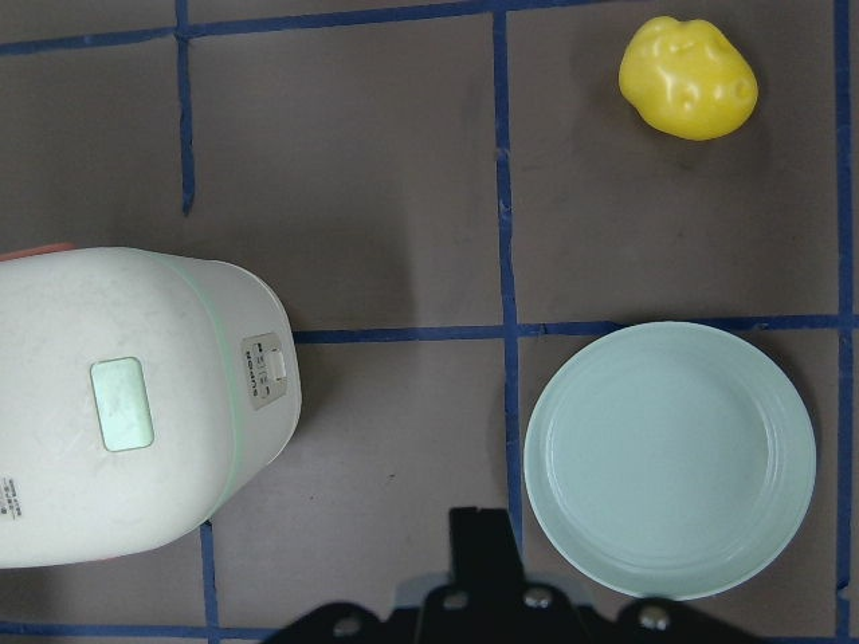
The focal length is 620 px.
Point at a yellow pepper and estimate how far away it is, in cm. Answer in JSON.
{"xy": [685, 77], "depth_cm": 40.4}
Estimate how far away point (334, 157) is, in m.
0.48
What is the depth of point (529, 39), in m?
0.46
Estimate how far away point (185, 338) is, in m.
0.31
